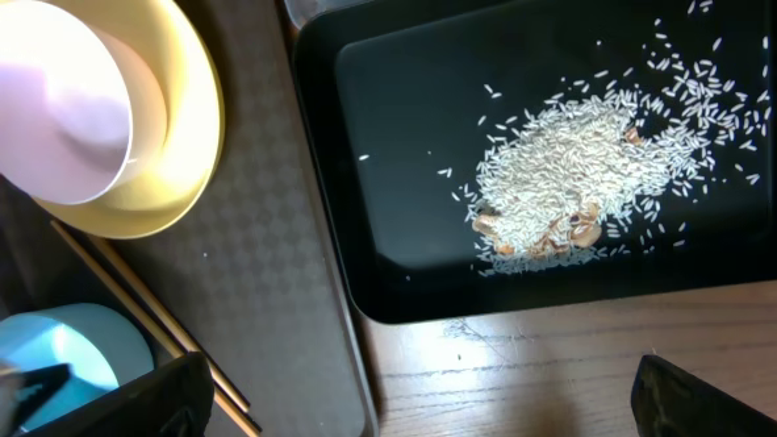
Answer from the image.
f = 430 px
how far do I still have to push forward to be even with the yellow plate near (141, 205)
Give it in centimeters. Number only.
22.6

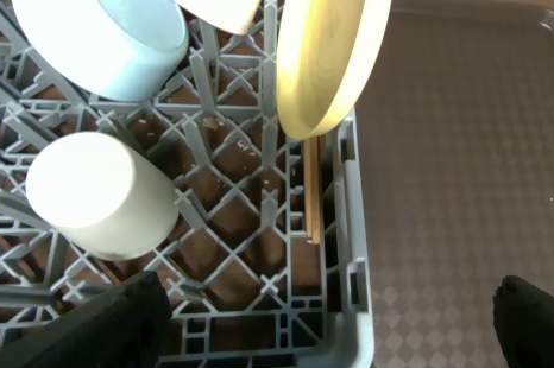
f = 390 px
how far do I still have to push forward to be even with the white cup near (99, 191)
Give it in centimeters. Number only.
11.6

